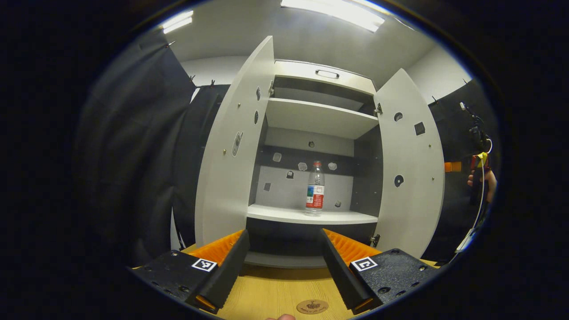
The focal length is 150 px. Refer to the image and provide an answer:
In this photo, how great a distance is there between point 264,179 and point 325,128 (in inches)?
16.01

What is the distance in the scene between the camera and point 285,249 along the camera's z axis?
520 millimetres

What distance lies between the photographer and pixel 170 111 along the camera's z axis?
2.162ft

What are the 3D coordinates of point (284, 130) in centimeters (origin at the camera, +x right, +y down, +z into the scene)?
(0.6, -18.5, 72.5)

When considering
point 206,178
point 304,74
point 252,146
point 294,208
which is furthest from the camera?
point 294,208

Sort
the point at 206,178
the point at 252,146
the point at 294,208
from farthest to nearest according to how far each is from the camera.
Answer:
the point at 294,208
the point at 252,146
the point at 206,178

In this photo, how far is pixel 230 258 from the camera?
0.270ft

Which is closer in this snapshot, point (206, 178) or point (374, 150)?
point (206, 178)

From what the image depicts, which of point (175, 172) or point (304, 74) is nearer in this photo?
point (304, 74)

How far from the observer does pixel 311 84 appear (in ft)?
1.73

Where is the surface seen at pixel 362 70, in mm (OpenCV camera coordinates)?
(1135, -1506, 1388)

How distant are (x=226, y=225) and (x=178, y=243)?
92.6 centimetres

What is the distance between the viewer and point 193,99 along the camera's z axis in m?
0.92

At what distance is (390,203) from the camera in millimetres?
349

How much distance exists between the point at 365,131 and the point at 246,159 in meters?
0.57

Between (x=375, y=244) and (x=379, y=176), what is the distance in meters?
0.29

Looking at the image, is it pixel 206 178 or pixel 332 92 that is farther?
pixel 332 92

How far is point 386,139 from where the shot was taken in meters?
0.42

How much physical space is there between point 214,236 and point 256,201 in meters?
0.48

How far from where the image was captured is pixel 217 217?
193mm

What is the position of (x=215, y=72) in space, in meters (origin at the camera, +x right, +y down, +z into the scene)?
(-0.909, -1.370, 1.380)

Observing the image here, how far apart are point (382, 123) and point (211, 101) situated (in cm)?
116.5

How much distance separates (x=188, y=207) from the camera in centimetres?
77.2
